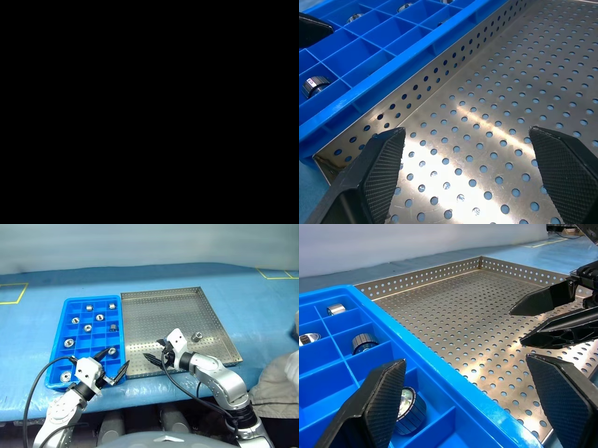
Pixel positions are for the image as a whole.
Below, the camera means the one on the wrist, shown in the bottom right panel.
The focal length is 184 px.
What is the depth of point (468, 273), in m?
0.553
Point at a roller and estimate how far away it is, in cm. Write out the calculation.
Location: (409, 410)
Edges: (408, 434), (416, 392)
Size in pixels = √((416 - 408)² + (434 - 392)²) = 43 px
Physical size ≈ 3.5 cm
Distance from the camera = focal length × physical size / size in pixels = 184 × 3.5 / 43 = 15.0 cm
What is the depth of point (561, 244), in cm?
88.3
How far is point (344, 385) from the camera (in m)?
0.196
